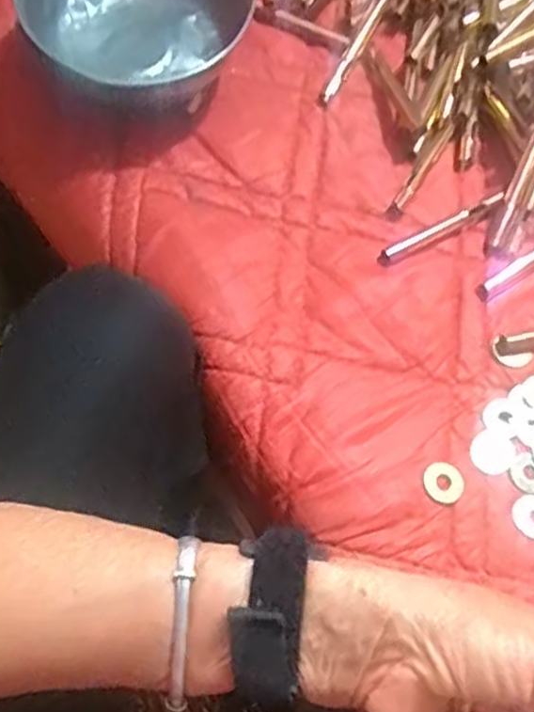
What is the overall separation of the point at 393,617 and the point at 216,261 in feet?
0.779

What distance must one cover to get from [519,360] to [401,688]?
0.221 metres

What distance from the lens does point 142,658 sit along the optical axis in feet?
0.925

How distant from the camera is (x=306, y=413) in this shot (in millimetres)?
404

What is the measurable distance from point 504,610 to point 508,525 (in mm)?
122

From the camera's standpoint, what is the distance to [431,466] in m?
0.398

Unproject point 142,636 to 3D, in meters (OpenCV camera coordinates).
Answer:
(-0.048, 0.109, 0.280)

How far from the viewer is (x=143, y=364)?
0.395 meters

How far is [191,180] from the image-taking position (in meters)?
0.464

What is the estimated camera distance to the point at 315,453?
0.395 meters

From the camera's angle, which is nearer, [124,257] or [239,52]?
[124,257]

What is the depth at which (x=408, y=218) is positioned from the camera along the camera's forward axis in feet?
1.560

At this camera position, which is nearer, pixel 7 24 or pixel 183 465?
pixel 183 465

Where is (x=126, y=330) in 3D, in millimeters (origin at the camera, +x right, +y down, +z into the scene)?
(-73, -13, 388)

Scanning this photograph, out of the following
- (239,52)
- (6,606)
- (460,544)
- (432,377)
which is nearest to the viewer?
(6,606)

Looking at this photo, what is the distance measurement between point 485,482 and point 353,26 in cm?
31.7

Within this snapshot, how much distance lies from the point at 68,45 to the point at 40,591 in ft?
1.197

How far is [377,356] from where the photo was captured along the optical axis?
427 millimetres

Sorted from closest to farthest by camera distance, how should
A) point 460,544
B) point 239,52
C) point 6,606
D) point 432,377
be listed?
1. point 6,606
2. point 460,544
3. point 432,377
4. point 239,52

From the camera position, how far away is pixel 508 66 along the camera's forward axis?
484mm

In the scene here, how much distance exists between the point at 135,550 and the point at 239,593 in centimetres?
4.7

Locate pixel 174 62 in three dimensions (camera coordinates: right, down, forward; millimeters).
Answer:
(-60, -188, 493)

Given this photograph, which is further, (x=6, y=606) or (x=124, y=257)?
(x=124, y=257)
